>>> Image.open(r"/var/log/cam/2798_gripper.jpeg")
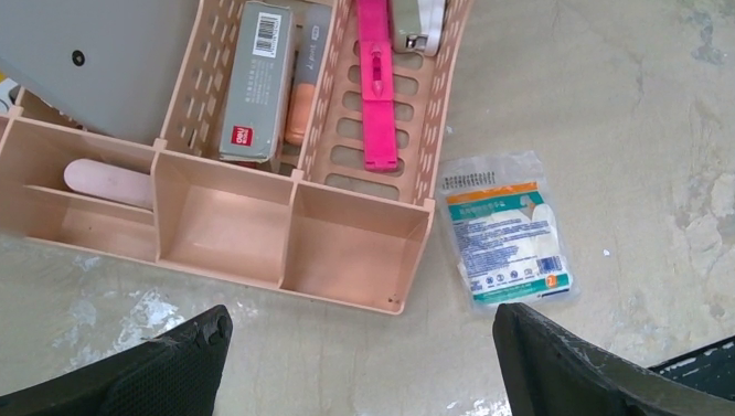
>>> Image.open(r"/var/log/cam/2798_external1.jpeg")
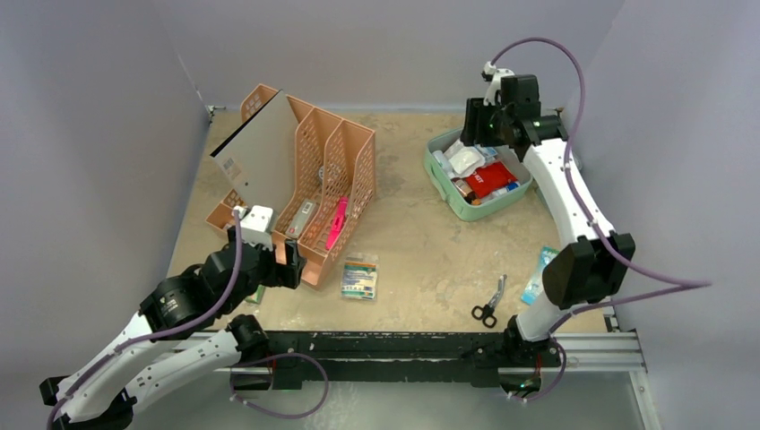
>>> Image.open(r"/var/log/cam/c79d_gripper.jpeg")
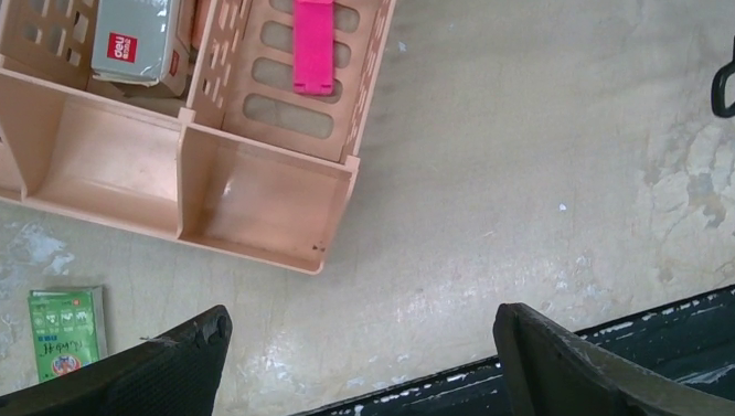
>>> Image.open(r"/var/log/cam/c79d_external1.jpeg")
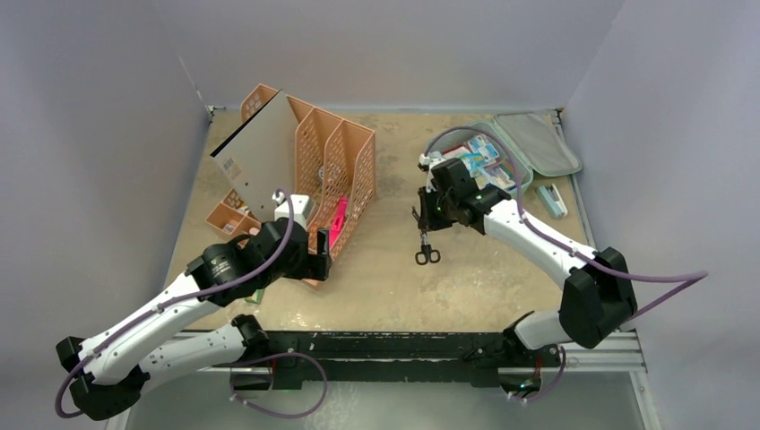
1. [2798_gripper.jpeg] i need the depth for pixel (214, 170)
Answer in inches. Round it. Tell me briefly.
Somewhere near 11 inches.
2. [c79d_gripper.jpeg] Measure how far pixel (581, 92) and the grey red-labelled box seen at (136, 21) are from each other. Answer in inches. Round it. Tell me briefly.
It's about 11 inches.
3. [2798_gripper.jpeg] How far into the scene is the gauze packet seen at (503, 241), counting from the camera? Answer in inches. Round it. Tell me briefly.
Approximately 14 inches.
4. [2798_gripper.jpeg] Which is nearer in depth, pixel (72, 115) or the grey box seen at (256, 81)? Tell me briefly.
Pixel (72, 115) is in front.
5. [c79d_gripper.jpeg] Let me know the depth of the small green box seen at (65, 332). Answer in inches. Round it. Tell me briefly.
Approximately 11 inches.
